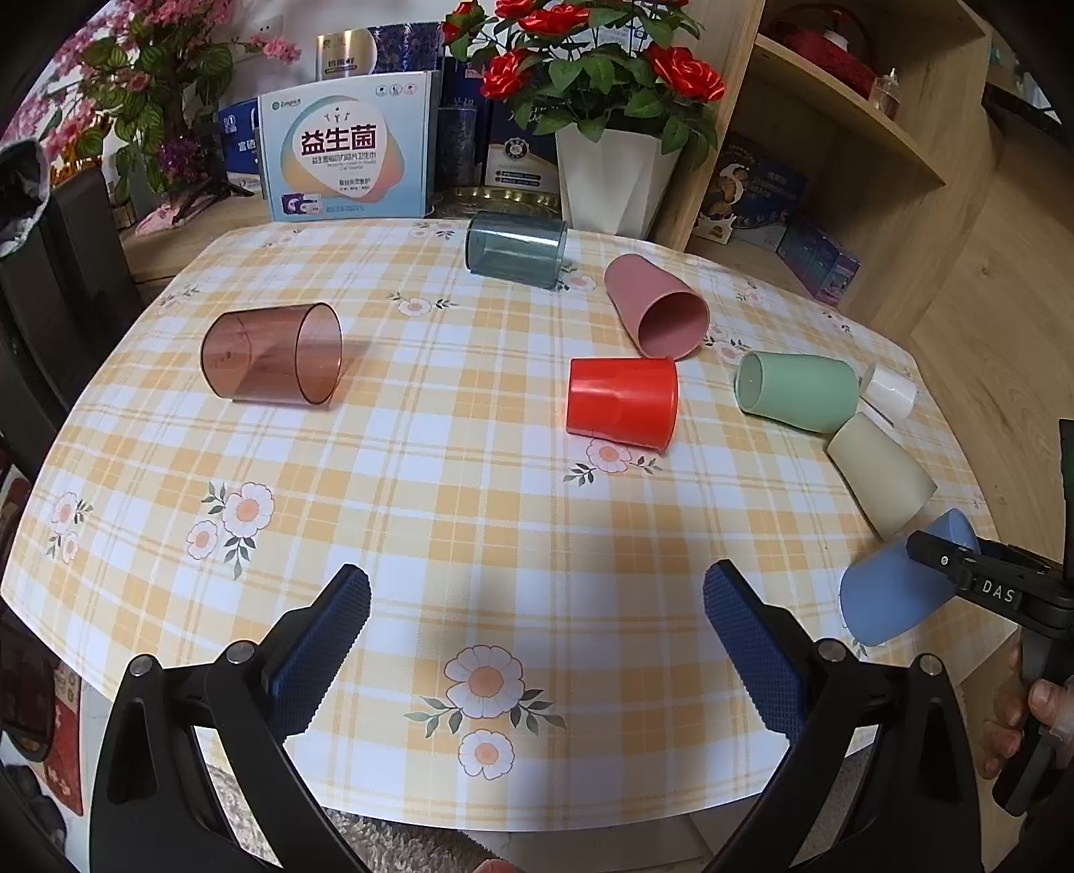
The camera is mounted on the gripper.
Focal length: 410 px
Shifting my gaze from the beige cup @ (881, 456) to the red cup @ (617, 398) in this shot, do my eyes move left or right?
left

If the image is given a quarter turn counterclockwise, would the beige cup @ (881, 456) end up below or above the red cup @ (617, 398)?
above

